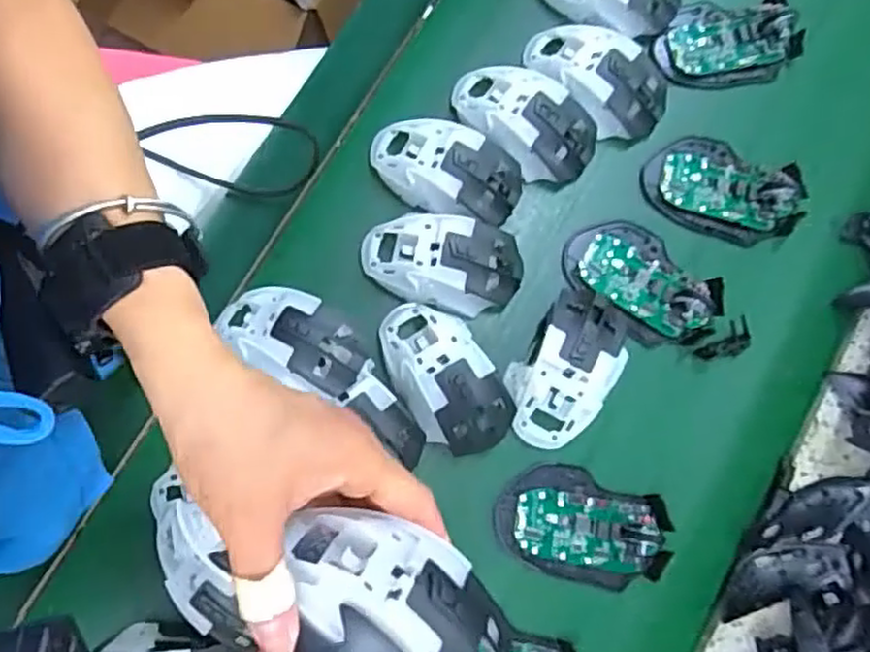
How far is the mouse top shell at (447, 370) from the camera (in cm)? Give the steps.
Endpoints: (397, 305), (492, 448)
Actual size ≈ 12.1 cm
Size in pixels = √((492 − 397)² + (448 − 305)²) = 172 px
Focal length ≈ 720 px
Distance from the camera = focal length × actual size / size in pixels = 720 × 12.1 / 172 = 50.7 cm
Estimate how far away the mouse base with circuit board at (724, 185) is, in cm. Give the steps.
Endpoints: (642, 166), (804, 217)
Actual size ≈ 12.8 cm
Size in pixels = √((804 − 642)² + (217 − 166)²) = 170 px
Distance from the camera = focal length × actual size / size in pixels = 720 × 12.8 / 170 = 54.2 cm
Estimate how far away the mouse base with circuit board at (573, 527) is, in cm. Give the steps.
Endpoints: (498, 498), (671, 559)
Actual size ≈ 12.5 cm
Size in pixels = √((671 − 498)² + (559 − 498)²) = 183 px
Distance from the camera = focal length × actual size / size in pixels = 720 × 12.5 / 183 = 49.2 cm
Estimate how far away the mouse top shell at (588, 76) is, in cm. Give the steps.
Endpoints: (541, 32), (648, 137)
Actual size ≈ 11.6 cm
Size in pixels = √((648 − 541)² + (137 − 32)²) = 150 px
Distance from the camera = focal length × actual size / size in pixels = 720 × 11.6 / 150 = 55.7 cm
